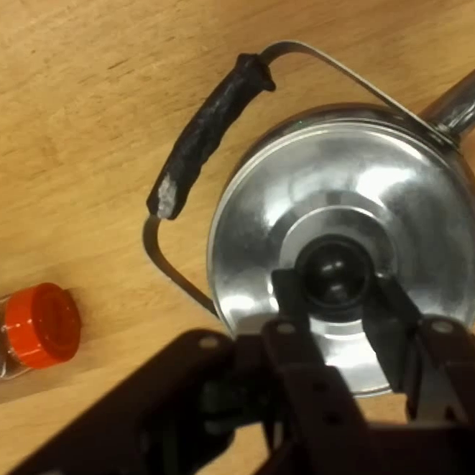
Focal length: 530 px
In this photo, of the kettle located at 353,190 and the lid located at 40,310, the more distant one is the lid.
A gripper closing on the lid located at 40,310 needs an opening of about 1.6 inches.
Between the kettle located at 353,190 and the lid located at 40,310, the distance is 7.0 inches.
